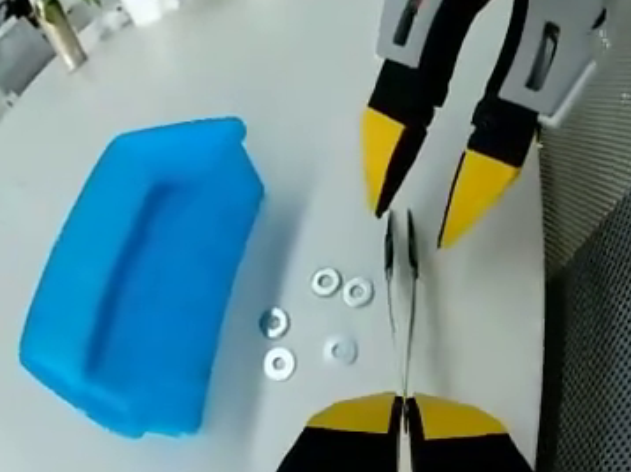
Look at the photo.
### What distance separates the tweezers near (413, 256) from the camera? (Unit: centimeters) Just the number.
18.4

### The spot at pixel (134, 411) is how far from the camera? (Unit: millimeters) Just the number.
129

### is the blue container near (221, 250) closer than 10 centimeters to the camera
No

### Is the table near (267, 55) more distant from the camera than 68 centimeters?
No

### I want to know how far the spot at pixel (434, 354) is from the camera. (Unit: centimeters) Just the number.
15.6

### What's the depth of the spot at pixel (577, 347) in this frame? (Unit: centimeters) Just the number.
15.1

